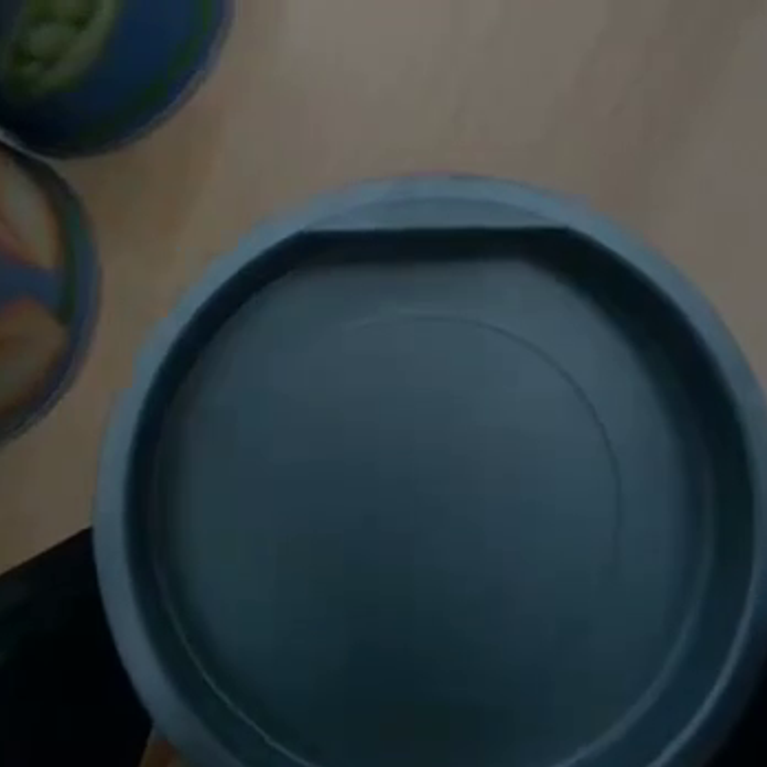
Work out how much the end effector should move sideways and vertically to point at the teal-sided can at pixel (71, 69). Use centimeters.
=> left: 5.8 centimeters; up: 6.8 centimeters
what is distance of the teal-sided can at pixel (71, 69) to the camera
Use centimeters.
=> ~12.3 centimeters
